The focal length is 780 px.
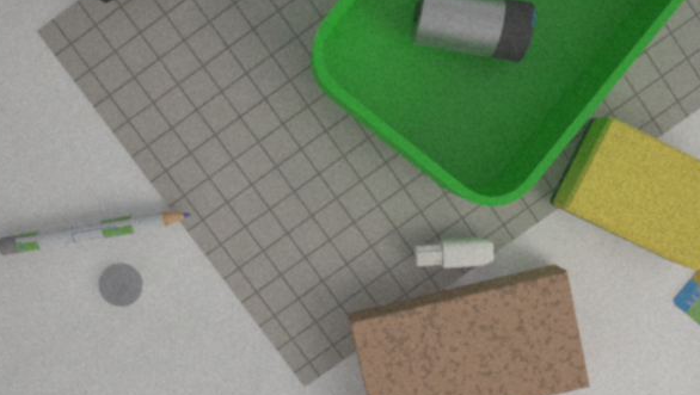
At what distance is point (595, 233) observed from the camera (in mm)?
473

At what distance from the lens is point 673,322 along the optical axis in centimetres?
48.2

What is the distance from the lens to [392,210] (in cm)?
46.1

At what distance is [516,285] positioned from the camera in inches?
17.62

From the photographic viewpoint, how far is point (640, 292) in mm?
478

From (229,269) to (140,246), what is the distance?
5.4 cm

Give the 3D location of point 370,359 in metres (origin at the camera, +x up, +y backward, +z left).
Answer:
(-0.093, -0.446, -0.012)

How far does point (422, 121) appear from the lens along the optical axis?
455mm

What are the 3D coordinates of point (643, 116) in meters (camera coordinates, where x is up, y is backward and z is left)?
(0.048, -0.467, -0.172)

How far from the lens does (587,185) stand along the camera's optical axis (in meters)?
0.438

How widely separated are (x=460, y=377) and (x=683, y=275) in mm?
152

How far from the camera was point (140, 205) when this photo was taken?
451mm

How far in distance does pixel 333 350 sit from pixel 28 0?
0.268 meters
